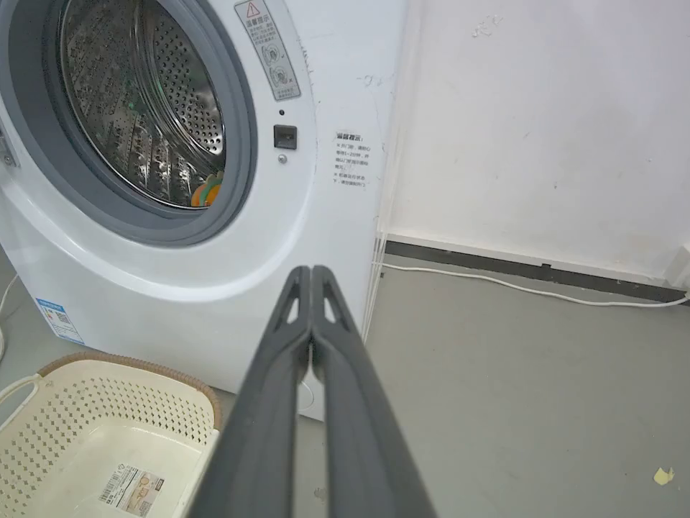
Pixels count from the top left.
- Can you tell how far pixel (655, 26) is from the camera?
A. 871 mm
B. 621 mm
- B
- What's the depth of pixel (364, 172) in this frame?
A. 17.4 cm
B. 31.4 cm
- B
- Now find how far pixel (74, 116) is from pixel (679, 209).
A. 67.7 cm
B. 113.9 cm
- B
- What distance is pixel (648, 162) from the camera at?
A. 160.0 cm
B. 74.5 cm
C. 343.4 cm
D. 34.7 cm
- B
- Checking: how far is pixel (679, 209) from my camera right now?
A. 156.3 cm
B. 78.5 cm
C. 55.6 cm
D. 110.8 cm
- B
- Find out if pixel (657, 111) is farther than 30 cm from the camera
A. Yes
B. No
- A
